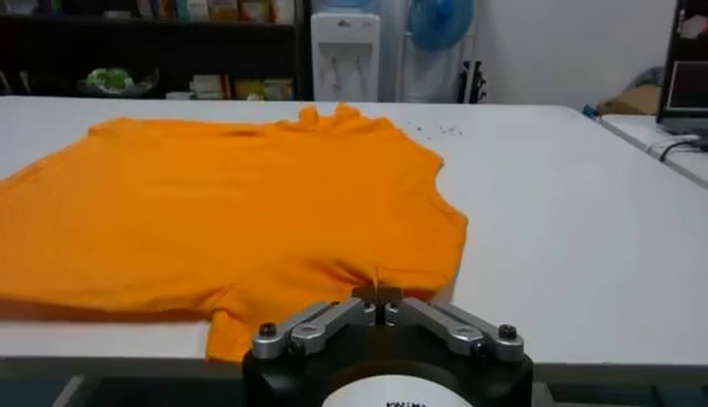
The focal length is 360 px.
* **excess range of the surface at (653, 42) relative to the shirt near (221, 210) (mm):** 1490
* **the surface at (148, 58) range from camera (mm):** 1964
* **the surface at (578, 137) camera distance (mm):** 602
